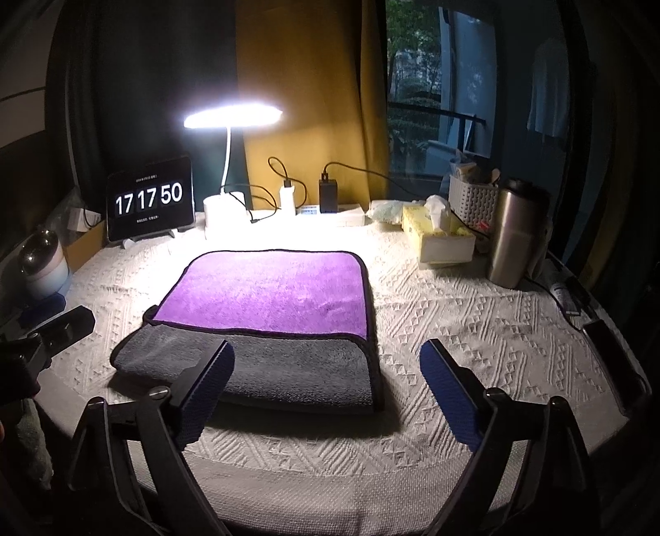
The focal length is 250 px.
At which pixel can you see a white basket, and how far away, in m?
(472, 202), 0.463 m

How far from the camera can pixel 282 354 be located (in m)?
0.252

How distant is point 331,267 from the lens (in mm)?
399

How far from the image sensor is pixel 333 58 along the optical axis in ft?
1.192

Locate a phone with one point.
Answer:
(611, 342)

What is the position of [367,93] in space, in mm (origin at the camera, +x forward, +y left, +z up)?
(411, -80, 347)

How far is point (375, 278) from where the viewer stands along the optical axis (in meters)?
0.380

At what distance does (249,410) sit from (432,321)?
234mm

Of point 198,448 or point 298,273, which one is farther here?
point 298,273

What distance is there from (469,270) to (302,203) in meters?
0.398

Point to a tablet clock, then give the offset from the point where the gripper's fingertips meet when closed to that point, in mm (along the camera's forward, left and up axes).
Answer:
(151, 200), offset (365, 427, 203)

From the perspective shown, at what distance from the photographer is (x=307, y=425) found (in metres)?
0.194

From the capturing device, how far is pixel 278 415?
0.658 ft

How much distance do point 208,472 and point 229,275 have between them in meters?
0.291

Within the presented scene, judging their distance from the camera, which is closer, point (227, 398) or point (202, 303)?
point (227, 398)

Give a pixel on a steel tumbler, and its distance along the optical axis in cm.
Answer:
(516, 235), 29.3 cm

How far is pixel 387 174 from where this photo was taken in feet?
1.842

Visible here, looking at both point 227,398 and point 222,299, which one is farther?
point 222,299

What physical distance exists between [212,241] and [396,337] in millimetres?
402

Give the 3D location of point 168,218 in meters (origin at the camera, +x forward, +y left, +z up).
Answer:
(0.512, 0.375, 0.121)

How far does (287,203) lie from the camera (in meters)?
0.508

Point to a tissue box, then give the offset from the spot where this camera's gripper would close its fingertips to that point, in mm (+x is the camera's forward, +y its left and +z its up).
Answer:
(441, 239), offset (218, -169, 80)

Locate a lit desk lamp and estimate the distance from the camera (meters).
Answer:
[231,118], 0.333 meters
